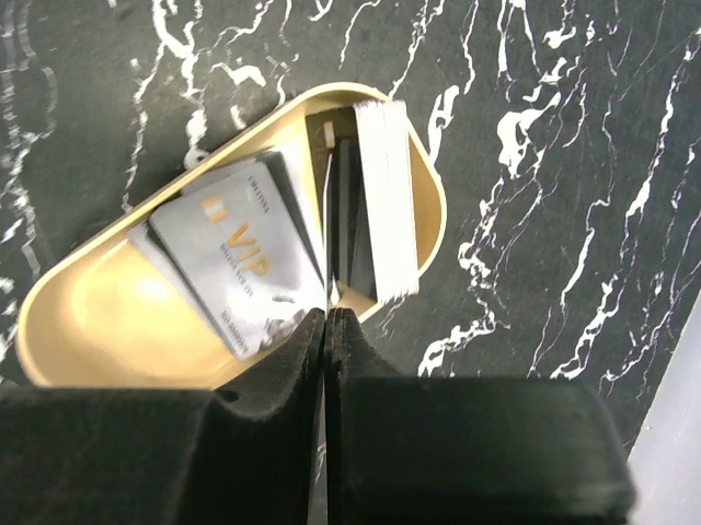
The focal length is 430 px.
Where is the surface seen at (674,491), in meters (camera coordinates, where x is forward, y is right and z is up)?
(0.392, 0.297, -0.207)

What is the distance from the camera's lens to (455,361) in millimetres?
294

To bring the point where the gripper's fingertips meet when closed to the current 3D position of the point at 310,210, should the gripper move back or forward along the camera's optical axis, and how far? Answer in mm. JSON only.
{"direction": "forward", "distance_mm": 65}

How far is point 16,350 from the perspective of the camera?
202 mm

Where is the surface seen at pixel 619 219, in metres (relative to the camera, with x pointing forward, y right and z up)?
(0.311, 0.195, 0.035)

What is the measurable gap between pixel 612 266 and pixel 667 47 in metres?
0.151

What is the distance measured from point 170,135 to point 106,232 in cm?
5.5

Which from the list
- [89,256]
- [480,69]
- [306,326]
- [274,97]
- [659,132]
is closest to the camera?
[306,326]

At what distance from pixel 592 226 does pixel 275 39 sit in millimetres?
244

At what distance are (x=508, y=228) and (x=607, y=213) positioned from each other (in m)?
0.086

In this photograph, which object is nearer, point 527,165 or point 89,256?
point 89,256

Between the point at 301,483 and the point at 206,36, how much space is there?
0.197 meters

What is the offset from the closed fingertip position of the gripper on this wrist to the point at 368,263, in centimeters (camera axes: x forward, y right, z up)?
(4.7, 1.6, 1.8)

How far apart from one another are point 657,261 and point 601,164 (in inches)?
4.24

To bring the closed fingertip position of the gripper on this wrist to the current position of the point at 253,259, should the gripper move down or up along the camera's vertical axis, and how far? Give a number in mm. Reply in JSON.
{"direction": "up", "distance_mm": 20}

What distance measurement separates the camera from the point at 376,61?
0.223 metres

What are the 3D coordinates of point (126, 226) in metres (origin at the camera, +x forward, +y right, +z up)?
(0.186, -0.098, 0.017)

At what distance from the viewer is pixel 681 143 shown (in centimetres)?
31.2

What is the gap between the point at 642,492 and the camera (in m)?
0.403

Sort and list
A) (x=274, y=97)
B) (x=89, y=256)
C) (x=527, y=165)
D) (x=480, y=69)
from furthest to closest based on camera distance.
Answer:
(x=527, y=165), (x=480, y=69), (x=274, y=97), (x=89, y=256)

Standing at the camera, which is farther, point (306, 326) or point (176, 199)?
point (176, 199)

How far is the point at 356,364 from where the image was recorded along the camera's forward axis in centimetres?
9.1

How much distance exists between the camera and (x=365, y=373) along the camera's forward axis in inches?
3.42

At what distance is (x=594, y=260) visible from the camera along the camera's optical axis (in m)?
0.314

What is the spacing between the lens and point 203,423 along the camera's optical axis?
32 millimetres

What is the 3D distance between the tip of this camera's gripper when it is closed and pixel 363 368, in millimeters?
60

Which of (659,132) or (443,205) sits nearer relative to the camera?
(443,205)
